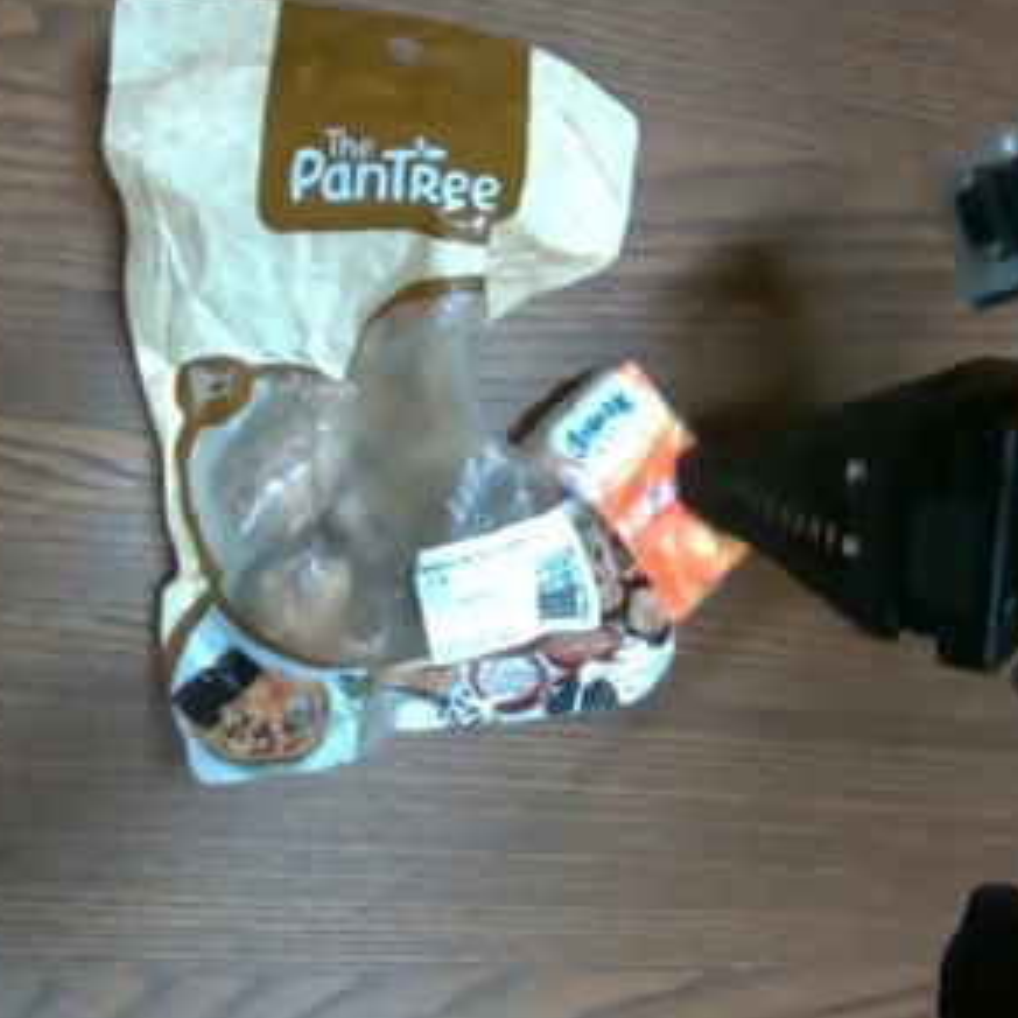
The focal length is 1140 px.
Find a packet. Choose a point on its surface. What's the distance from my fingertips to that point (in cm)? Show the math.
Where the fingertips would meet: pixel (389, 933), depth ≈ 9.5 cm
Packet: pixel (369, 162), depth ≈ 28.9 cm
Ahead = object depth - fingertip depth = 28.9 - 9.5 = 19.4 cm
Right of the fingertips ≈ -0.7 cm
Down from the fingertips ≈ -12.7 cm
Distance = sqrt(ahead^2 + right^2 + down^2) = sqrt(19.4^2 + (-0.7)^2 + (-12.7)^2) = 23.2 cm
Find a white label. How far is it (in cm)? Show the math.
Pixel: (509, 585)
Edge pixels: (420, 608), (589, 565)
Span in the image = sqrt((589 - 420)^2 + (608 - 565)^2) = 174 px
True span ≈ 4.9 cm
Depth = focal length * true span / span in the image = 1140 * 4.9 / 174 = 32.1 cm
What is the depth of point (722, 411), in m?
0.39
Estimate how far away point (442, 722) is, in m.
0.33
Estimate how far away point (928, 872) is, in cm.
40.5
